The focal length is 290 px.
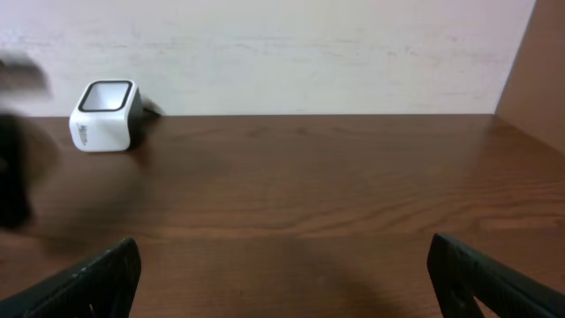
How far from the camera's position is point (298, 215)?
34.4 centimetres

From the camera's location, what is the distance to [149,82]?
1.818 feet

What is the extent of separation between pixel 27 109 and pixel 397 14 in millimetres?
739

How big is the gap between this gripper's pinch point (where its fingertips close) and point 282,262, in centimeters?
20.3

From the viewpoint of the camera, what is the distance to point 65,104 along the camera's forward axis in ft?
1.864

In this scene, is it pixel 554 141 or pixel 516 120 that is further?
pixel 516 120

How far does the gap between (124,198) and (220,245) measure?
0.157m

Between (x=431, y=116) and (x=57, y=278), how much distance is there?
67.6 centimetres

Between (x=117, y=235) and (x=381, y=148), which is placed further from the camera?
(x=381, y=148)

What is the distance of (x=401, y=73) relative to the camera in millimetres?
569

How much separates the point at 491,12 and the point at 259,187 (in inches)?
21.03

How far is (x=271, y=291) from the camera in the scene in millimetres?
258

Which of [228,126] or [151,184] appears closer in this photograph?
[151,184]

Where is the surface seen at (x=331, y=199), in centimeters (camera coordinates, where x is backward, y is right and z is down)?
(-37.2, 6.7, 5.4)

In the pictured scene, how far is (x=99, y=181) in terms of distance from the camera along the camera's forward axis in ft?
1.302

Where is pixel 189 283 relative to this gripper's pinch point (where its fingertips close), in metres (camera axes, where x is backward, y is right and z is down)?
(-0.170, -0.084, 0.082)

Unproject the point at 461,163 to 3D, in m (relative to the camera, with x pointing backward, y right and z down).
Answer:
(-0.453, 0.289, 0.010)

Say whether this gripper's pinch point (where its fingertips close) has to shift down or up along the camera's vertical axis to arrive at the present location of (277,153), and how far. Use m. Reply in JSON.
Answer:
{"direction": "up", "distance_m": 0.042}

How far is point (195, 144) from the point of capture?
0.493 meters

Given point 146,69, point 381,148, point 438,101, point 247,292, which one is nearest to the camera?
point 247,292

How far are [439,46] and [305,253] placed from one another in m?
0.487

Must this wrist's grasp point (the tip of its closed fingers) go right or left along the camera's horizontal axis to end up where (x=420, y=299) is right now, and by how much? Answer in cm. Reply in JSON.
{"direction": "right", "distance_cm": 12.6}

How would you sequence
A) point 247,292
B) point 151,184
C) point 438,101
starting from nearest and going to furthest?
point 247,292
point 151,184
point 438,101

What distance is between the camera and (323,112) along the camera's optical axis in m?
0.603

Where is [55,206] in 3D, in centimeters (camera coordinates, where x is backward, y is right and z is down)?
(-35.3, -28.0, 6.0)

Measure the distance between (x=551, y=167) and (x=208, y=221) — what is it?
1.731ft

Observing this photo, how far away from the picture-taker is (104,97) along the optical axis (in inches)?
18.73
